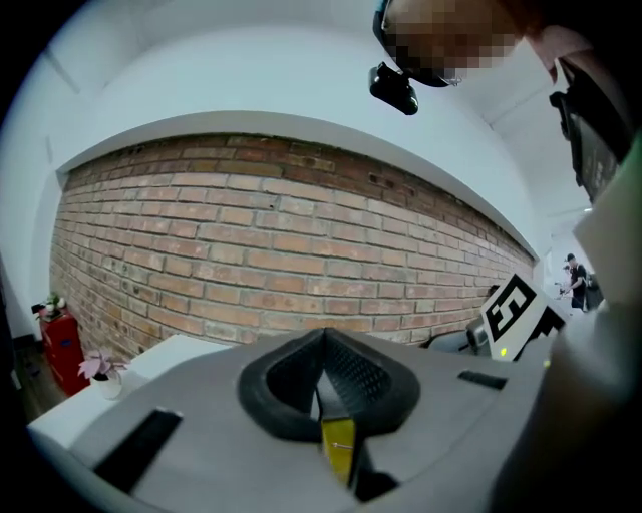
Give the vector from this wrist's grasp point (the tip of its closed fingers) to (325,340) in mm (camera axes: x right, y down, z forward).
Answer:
(-6, 9, -8)

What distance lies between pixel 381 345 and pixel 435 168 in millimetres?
643

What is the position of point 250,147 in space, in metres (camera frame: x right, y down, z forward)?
(-0.250, -0.376, 0.433)

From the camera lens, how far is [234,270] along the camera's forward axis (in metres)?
0.399

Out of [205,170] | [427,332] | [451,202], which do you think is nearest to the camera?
[205,170]

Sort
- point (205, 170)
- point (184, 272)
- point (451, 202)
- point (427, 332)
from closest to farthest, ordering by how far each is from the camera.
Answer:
point (184, 272) → point (205, 170) → point (427, 332) → point (451, 202)

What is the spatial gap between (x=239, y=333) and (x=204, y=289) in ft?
0.545

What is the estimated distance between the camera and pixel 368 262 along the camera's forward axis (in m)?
0.483

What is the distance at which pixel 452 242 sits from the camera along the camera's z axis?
583 mm

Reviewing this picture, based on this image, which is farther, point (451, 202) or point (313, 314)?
point (451, 202)

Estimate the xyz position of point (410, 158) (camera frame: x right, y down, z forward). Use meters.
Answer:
(0.305, -0.334, 0.426)

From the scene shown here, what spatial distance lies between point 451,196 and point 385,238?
1.714 ft

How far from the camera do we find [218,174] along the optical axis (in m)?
0.407

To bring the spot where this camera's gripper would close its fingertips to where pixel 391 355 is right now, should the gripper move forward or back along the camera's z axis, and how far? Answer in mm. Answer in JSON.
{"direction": "back", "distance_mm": 42}

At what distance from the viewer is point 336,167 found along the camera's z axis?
19.22 inches

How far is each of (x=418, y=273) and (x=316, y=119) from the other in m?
0.620

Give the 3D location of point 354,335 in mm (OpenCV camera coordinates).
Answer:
(23, 56, 98)

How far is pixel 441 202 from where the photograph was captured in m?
0.587

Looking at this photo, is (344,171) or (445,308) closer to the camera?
(344,171)

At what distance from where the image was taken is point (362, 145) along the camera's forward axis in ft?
1.379

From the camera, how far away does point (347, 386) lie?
0.077 m

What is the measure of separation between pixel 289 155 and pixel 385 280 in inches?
21.22

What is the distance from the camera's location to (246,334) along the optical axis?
387 millimetres

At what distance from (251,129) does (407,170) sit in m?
0.575

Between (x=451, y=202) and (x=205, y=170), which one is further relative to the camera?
(x=451, y=202)

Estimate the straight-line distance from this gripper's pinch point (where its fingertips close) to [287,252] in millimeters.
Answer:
349

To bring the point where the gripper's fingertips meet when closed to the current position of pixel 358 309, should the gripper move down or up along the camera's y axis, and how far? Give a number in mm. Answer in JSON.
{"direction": "down", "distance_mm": 119}
